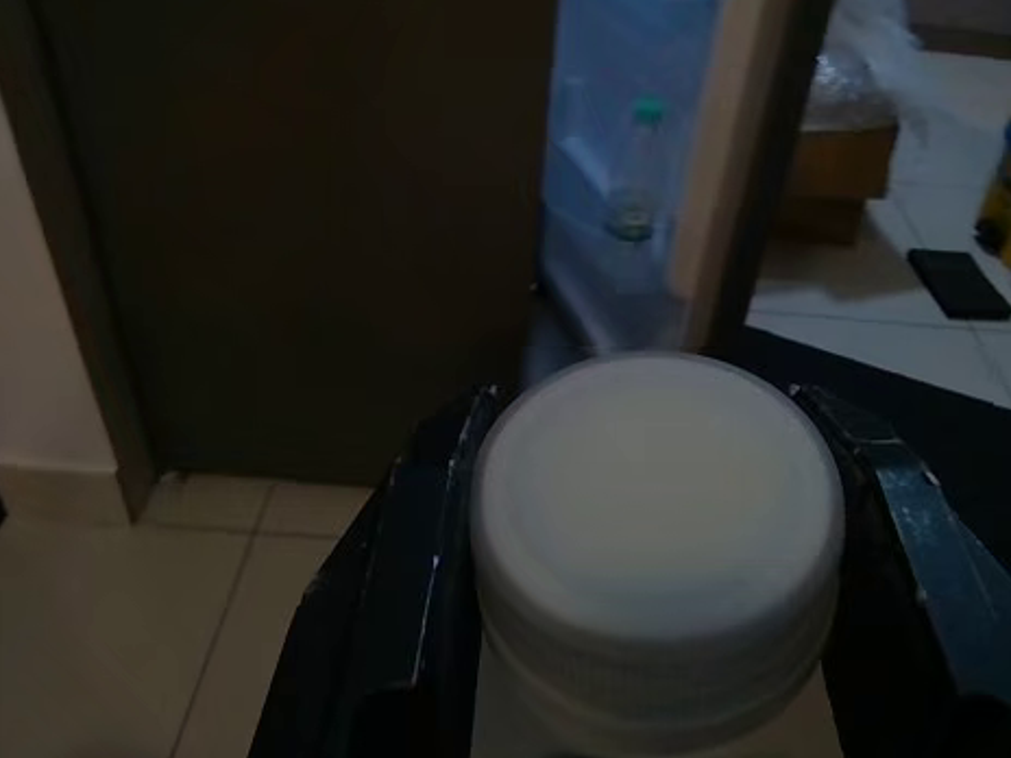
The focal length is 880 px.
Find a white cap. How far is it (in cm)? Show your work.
Location: (659, 495)
Opposite edges: (658, 353), (658, 752)
Apparent size = 752 - 353 = 399 px
Actual size: about 3.8 cm
Distance from the camera = focal length * actual size / apparent size = 880 * 3.8 / 399 = 8.4 cm
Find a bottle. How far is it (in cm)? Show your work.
Location: (635, 186)
Opposite edges: (628, 241), (648, 98)
Apparent size = sqrt((648 - 628)^2 + (241 - 98)^2) = 144 px
Actual size: about 18.8 cm
Distance from the camera = focal length * actual size / apparent size = 880 * 18.8 / 144 = 114.9 cm
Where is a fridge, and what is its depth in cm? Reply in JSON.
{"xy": [722, 103], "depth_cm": 91.8}
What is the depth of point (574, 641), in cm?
7.2
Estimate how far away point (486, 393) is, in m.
0.099
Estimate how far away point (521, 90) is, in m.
0.837
